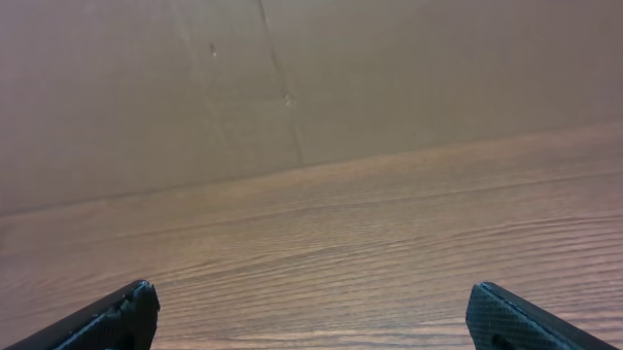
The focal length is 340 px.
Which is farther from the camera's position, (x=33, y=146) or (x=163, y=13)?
(x=33, y=146)

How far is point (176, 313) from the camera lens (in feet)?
1.197

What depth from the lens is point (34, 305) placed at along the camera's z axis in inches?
17.12

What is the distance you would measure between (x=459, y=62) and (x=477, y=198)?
23.8 cm

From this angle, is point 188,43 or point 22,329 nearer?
point 22,329

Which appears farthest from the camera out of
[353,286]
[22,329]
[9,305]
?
[9,305]

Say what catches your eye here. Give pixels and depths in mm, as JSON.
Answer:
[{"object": "brown cardboard wall", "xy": [293, 76], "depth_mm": 573}]

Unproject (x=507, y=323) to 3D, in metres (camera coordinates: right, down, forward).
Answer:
(0.046, 0.035, 0.077)

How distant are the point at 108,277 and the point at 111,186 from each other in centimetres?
31.8

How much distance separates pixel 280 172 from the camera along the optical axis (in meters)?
0.653

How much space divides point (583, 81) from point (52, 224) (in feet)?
3.291

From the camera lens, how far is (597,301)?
0.272 meters

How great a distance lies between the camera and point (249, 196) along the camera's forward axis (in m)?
0.587

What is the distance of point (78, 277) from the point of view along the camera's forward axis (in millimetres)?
470

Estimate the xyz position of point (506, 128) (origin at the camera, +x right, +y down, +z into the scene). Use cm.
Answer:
(34.1, -8.2, 58.1)

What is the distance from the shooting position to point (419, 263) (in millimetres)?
354

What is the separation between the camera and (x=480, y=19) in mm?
511

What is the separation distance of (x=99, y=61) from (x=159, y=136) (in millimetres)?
161
